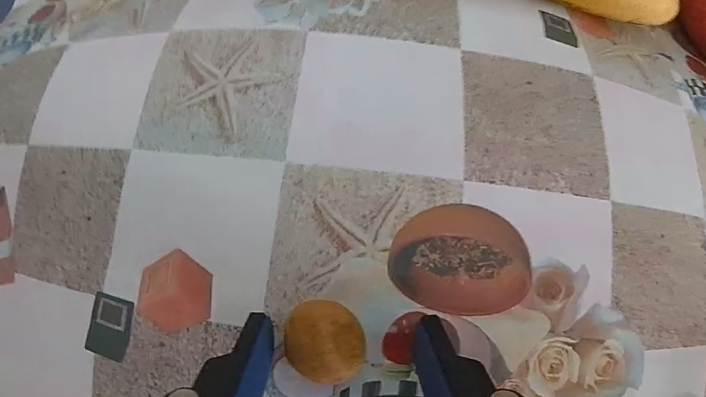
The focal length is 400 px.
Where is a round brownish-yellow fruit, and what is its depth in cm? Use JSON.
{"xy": [323, 342], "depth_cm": 10.9}
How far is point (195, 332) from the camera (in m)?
0.132
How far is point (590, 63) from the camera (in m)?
0.158
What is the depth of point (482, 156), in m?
0.146
